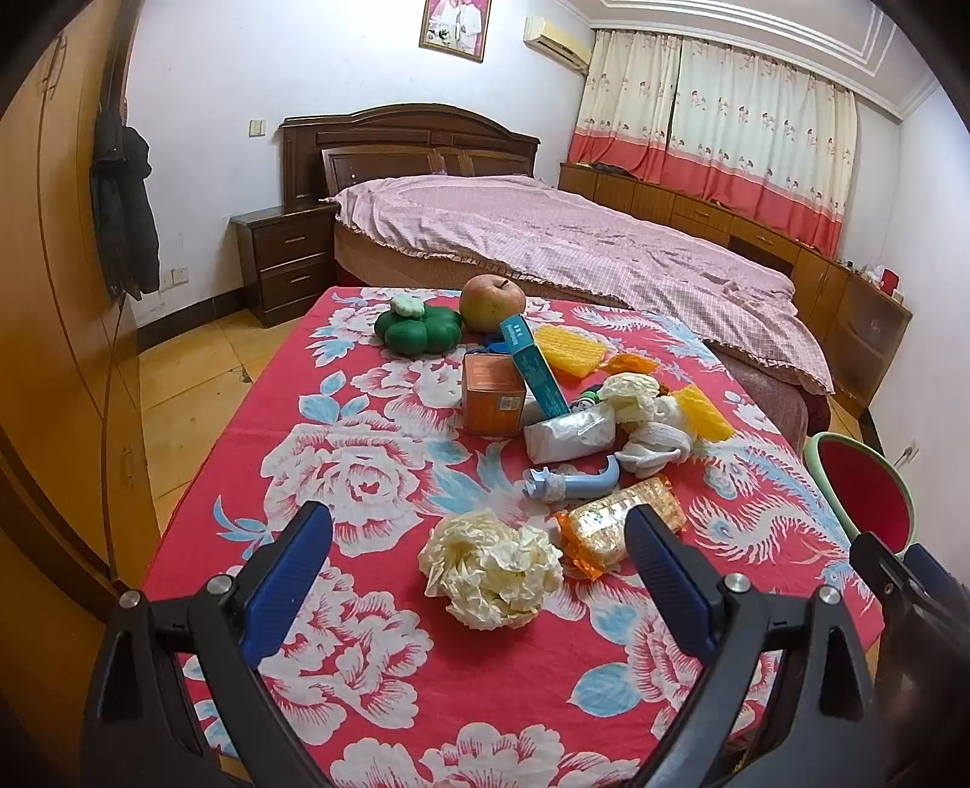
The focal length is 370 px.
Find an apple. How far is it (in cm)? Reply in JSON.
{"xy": [492, 301], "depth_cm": 38.5}
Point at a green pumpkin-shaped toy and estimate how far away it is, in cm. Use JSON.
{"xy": [418, 328], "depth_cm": 36.6}
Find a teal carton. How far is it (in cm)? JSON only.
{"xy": [533, 373], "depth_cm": 26.0}
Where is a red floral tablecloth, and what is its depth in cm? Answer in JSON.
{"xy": [339, 460], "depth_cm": 25.5}
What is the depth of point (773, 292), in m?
1.11
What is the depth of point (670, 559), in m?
0.08
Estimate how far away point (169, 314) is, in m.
1.32
